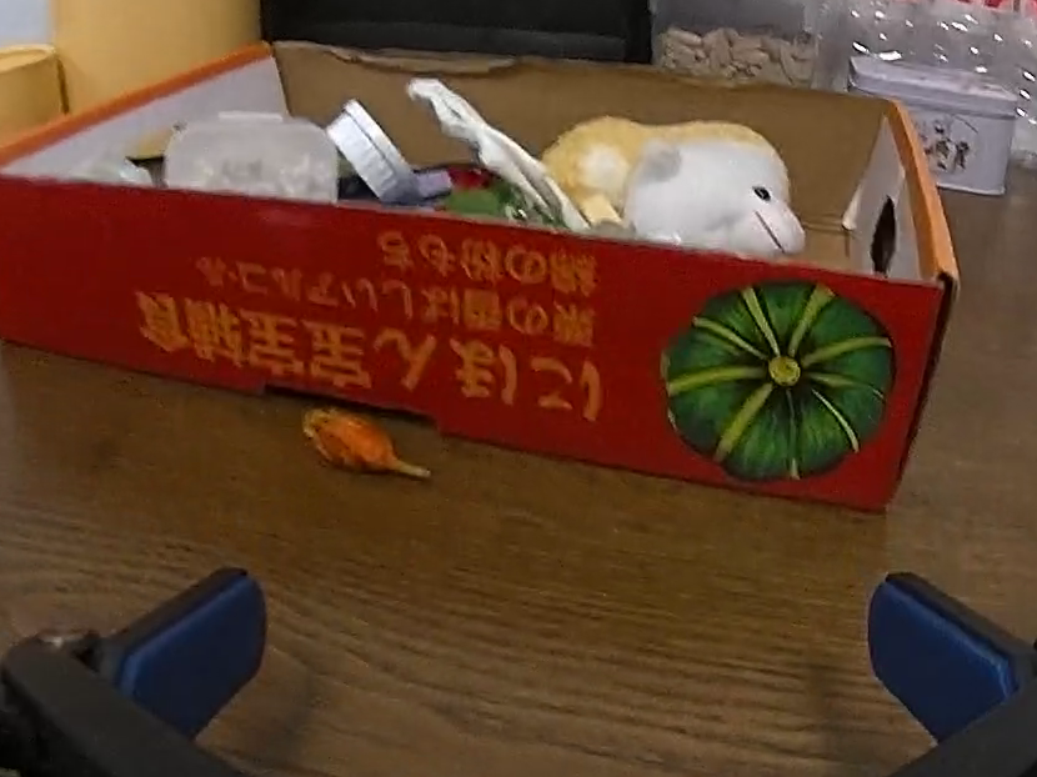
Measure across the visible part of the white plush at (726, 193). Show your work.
Real size ≈ 5.5 cm
Opposite edges: (630, 177), (787, 204)
Apparent size = √((787 - 630)² + (204 - 177)²) = 159 px
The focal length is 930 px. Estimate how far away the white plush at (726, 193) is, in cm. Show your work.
Distance from the camera = focal length × real size / apparent size = 930 × 5.5 / 159 = 32.2 cm
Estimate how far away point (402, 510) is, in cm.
24.3
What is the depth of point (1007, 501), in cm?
25.4
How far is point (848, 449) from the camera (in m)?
0.238
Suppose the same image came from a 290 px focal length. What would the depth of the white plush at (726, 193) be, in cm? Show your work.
Distance from the camera = focal length × real size / apparent size = 290 × 5.5 / 159 = 10.0 cm
